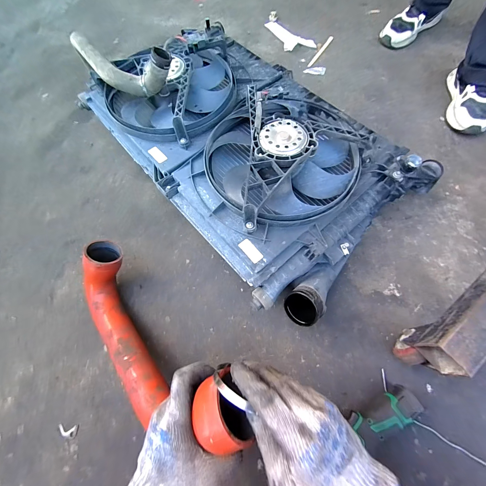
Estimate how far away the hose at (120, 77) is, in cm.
56.9
